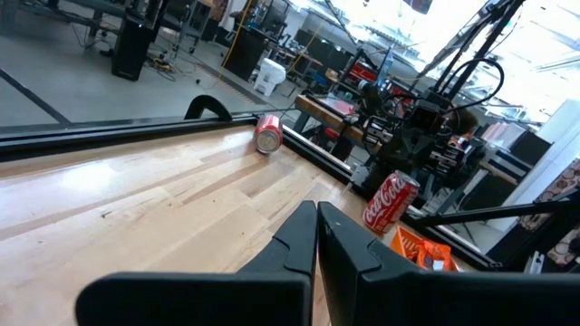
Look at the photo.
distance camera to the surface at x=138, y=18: 2.99 m
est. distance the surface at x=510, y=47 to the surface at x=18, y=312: 5.45 m
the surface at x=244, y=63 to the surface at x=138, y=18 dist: 2.56 m
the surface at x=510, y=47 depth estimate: 4.15 m
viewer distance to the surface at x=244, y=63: 5.42 m
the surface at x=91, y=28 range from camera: 3.26 m
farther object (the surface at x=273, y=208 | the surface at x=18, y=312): the surface at x=273, y=208
